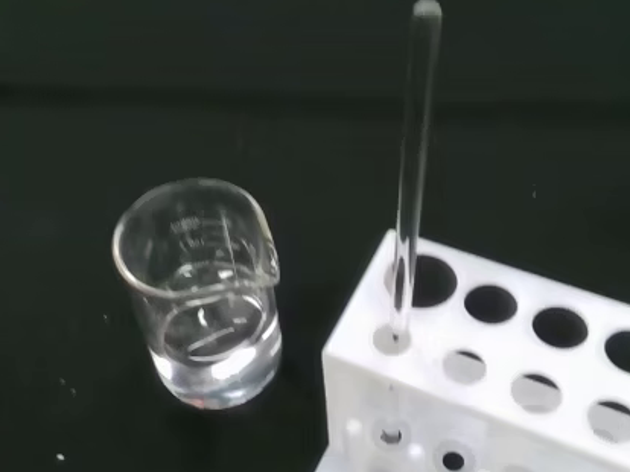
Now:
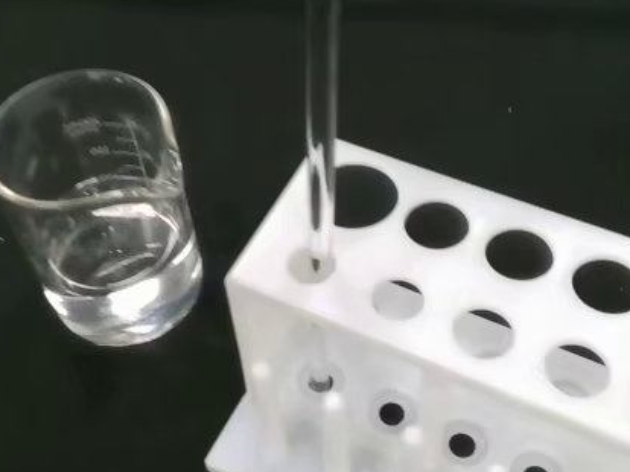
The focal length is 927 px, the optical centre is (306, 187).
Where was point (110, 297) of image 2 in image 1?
[212, 367]
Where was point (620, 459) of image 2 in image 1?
out of view
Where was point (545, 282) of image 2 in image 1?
[583, 349]
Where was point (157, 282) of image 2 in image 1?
[248, 354]
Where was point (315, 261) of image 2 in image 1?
[395, 336]
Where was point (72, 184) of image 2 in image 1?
[174, 271]
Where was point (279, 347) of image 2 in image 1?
[361, 407]
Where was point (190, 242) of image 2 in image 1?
[275, 319]
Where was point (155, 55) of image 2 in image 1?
[224, 151]
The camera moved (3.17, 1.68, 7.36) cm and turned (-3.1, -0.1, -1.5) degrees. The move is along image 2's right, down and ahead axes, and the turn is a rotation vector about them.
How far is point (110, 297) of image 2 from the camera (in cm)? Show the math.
Same point in image 1: (212, 367)
Lens distortion: small
Without the rotation = (212, 367) rotated by (3.1, 0.1, 1.5) degrees = (210, 313)
Shift in x = 210 - 110 = 100 px
Pixels from centre = 210 - 306 = -96 px
Depth = (focal length * move right - pixels from centre * move ahead) / shift = (927 * 3.17 - (-96) * 7.36) / 100 = (2938.59 - (-706.56)) / 100 = 3645.15 / 100 = 36.5 cm
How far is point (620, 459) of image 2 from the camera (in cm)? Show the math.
Same point in image 1: out of view, so can't triangulate
Depth by eye ~ 33.7 cm
